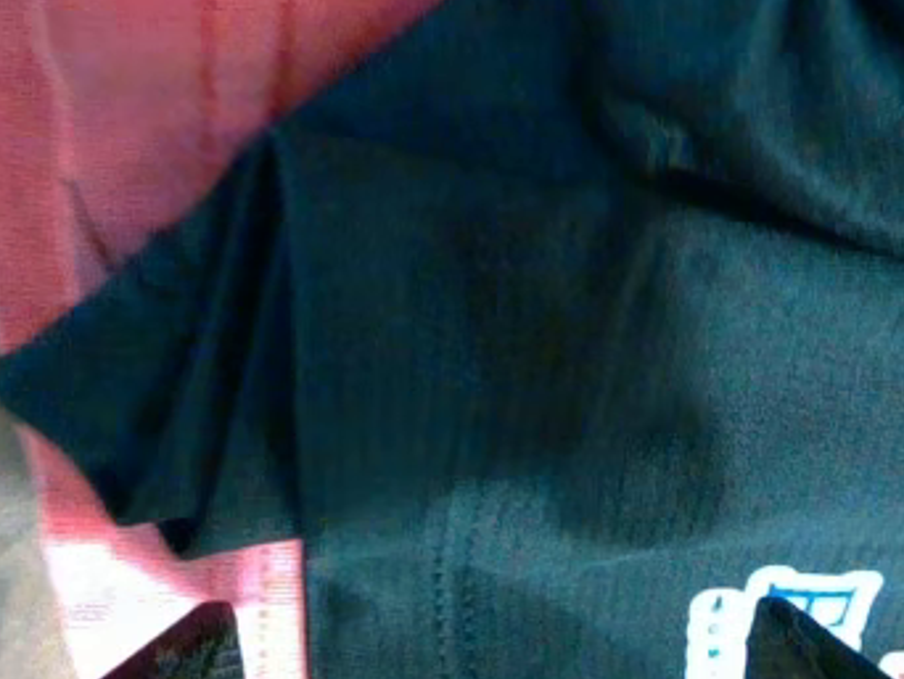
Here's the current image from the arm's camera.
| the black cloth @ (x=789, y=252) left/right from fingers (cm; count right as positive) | 3 |
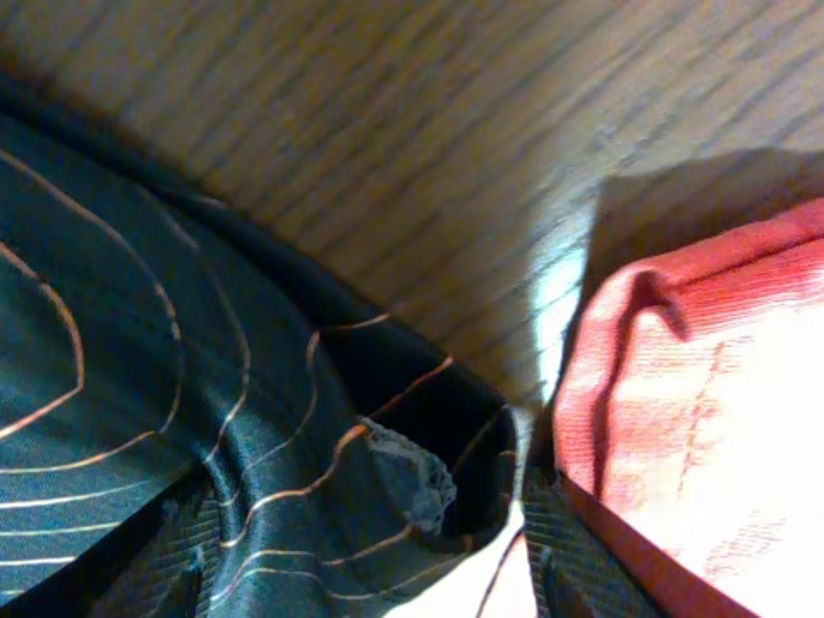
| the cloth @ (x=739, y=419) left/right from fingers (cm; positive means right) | 6 |
